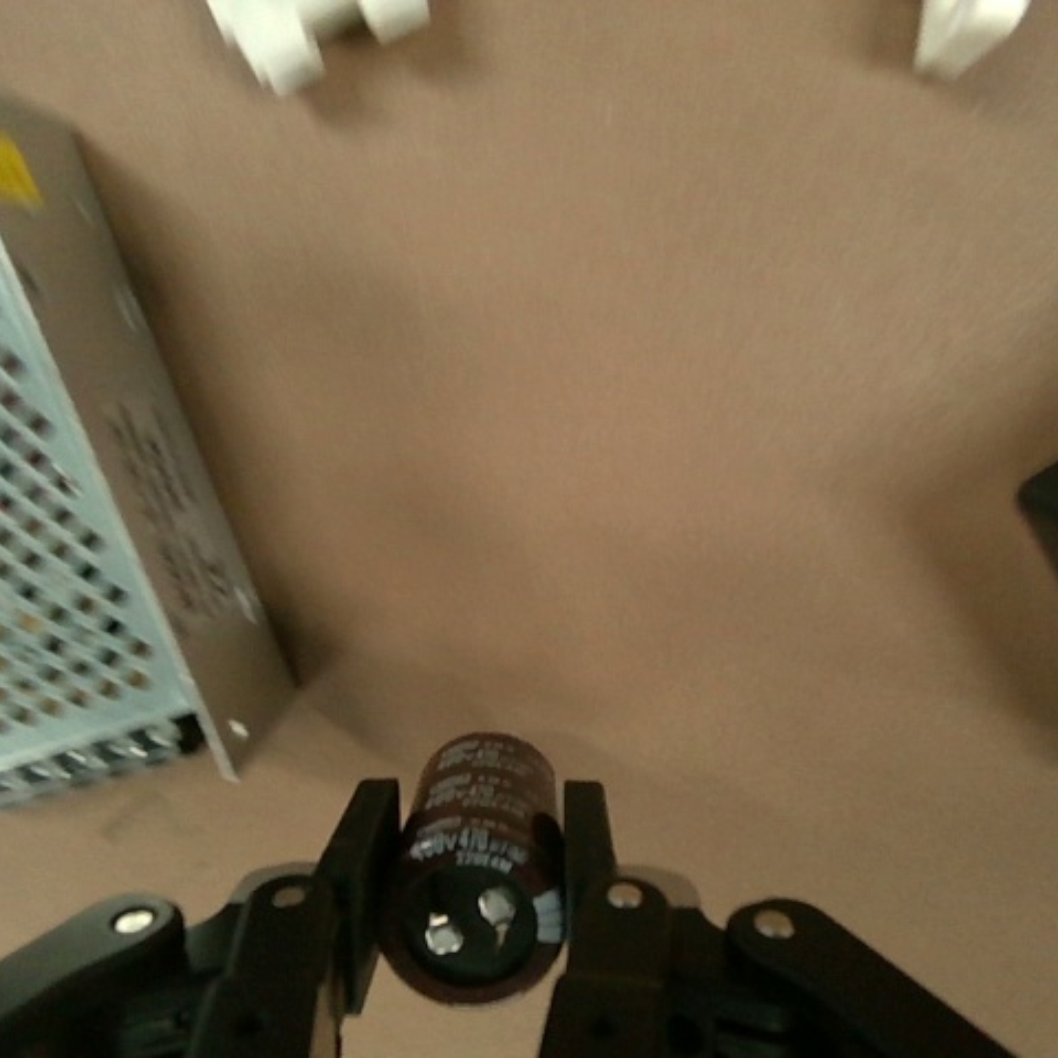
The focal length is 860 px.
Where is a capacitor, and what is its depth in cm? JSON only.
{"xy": [470, 856], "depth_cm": 12.6}
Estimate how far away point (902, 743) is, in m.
0.18
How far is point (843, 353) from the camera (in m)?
0.17
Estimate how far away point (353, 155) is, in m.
0.16
